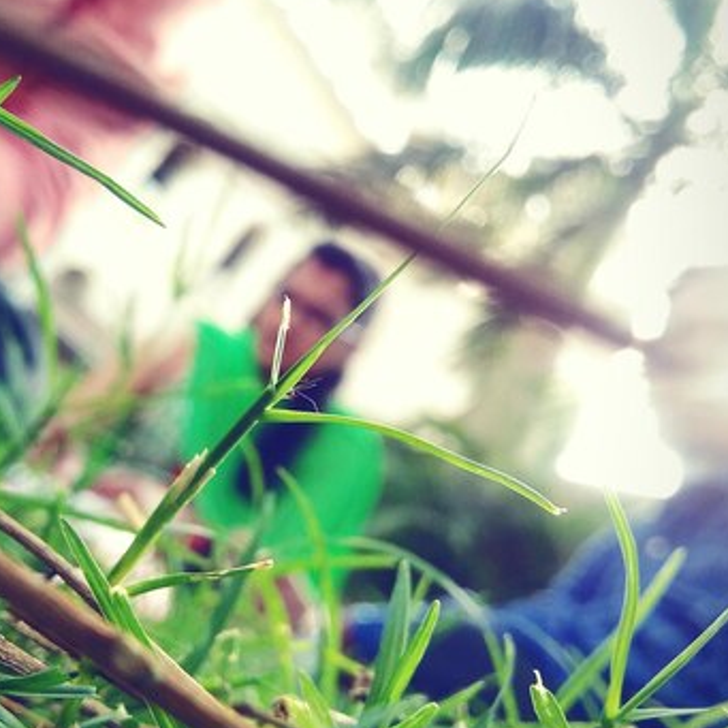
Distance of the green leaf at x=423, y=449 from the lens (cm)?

roughly 16.3 cm

